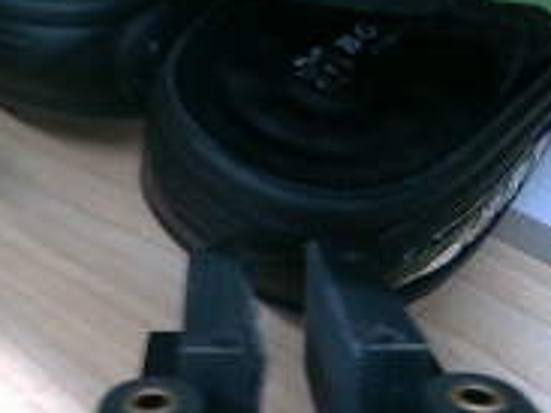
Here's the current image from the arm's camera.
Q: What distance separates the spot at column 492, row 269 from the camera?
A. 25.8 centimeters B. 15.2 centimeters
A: B
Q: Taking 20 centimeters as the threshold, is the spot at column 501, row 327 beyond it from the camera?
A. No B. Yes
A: A
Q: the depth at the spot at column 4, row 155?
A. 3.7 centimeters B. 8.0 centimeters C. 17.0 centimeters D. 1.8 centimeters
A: C
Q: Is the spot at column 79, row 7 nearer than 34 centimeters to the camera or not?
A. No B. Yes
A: B
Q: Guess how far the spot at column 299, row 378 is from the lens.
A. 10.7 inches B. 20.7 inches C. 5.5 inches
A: C
